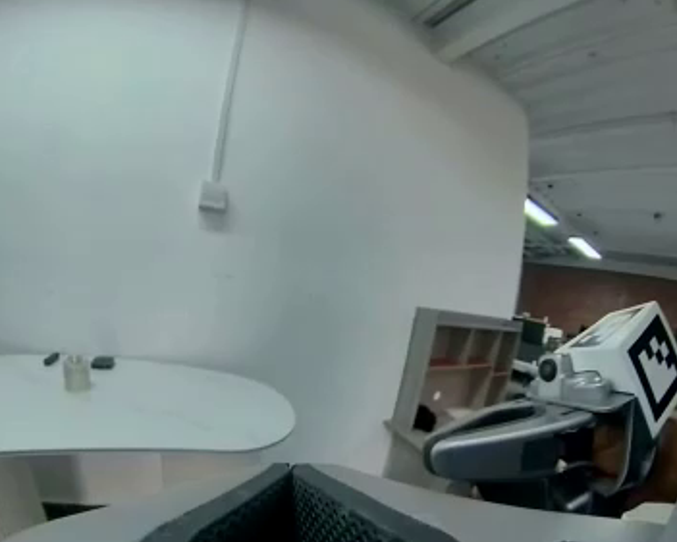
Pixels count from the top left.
Query: How much distance separates the camera from the spot at <407, 135>? Give it in cm.
Result: The spot at <407, 135> sits about 133.1 cm away.
Query: Please give distance of the spot at <444, 334> from the spot at <215, 315>. Give it in cm.
Result: Straight line: 107.7 cm.
Query: Please compare the container seen at <74, 373> and the spot at <64, 280> and say which is nearer to the camera. It may not be in the frame, in which case answer 'None'.
Result: The nearer one is the container seen at <74, 373>.
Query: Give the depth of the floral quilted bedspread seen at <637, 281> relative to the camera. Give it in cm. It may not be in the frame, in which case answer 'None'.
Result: None
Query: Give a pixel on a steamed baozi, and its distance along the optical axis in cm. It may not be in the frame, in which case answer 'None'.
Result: None
